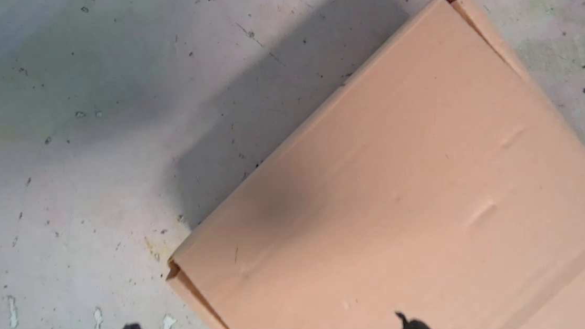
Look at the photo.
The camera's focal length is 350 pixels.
(1) Along the approach vector, what's the offset from the TCP to the box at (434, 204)?
Solution: 4.1 cm
(2) Do I correct left or right to get aligned with the box?
Solution: right
